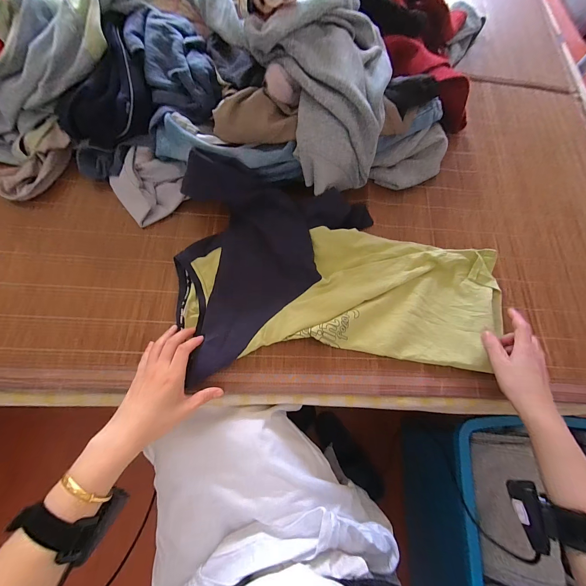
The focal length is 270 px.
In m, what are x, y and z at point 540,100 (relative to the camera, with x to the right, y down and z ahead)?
(0.577, -0.449, 0.623)

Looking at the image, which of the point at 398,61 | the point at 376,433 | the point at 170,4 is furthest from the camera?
the point at 376,433

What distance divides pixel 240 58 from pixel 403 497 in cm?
108.0

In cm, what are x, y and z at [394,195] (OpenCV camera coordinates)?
(20.1, -19.3, 53.2)

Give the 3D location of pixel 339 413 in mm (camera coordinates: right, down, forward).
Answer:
(150, 393, 873)

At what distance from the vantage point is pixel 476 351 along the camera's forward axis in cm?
43.2

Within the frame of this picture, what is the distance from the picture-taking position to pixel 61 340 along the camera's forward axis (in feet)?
1.303

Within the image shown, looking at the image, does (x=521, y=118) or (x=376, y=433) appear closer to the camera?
(x=521, y=118)

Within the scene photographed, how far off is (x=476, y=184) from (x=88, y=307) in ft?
2.484

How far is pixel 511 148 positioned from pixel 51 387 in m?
0.945

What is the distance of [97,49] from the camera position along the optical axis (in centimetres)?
40.7

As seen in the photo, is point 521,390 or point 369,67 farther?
point 369,67

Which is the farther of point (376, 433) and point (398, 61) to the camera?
point (376, 433)

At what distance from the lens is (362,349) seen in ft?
1.402

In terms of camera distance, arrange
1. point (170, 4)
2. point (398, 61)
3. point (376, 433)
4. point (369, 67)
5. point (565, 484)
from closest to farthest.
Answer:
point (565, 484) → point (369, 67) → point (170, 4) → point (398, 61) → point (376, 433)

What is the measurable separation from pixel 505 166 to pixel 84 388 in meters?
0.869

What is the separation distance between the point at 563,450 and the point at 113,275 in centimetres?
67.7

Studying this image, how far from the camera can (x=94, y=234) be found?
458 mm

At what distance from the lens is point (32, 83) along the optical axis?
0.418m

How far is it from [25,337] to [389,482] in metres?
0.923

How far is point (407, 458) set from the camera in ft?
2.485

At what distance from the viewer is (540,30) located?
70.5 centimetres

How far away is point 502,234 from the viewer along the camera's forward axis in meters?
0.518
